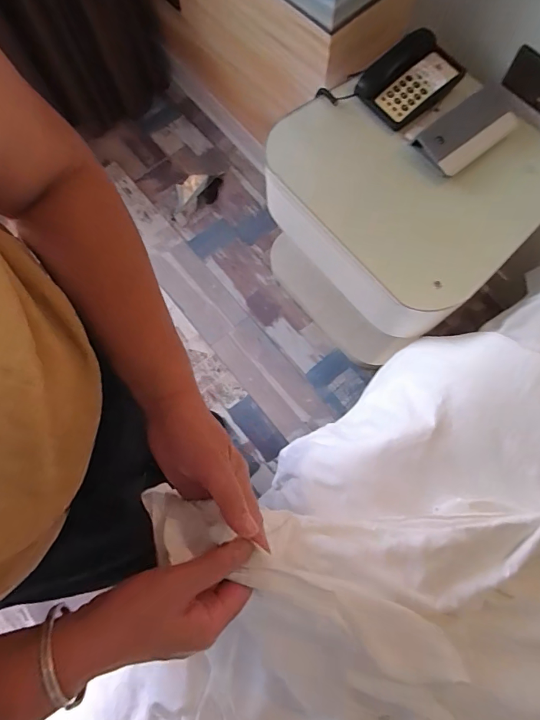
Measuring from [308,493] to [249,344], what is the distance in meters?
0.744

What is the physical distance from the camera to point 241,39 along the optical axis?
1149mm

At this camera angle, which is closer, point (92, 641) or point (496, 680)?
point (92, 641)

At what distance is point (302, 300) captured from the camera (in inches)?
52.98

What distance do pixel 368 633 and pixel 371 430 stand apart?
0.327m

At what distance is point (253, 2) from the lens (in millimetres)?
1014

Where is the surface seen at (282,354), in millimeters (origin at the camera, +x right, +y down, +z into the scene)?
(45, -21, 1350)

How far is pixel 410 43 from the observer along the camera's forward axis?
34.67 inches

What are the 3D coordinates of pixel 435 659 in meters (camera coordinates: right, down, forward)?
(0.219, 0.392, 0.524)

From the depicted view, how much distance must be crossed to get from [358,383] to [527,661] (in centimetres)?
81.1

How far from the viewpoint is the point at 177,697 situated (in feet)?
1.906

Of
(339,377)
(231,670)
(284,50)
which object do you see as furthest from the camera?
(339,377)

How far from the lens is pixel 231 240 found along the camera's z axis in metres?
1.477

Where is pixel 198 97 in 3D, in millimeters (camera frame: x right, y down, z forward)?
(-286, -1076, 1599)

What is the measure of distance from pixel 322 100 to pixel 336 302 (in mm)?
571

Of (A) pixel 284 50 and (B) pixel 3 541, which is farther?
(A) pixel 284 50

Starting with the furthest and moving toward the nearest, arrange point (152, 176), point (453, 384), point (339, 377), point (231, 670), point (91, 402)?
point (152, 176) > point (339, 377) > point (453, 384) > point (231, 670) > point (91, 402)

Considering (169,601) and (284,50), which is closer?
(169,601)

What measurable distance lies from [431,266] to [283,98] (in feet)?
2.351

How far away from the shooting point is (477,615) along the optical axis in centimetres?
62.2

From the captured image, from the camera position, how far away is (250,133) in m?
1.480

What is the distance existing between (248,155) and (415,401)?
126.3cm

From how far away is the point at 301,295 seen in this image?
1.350 metres
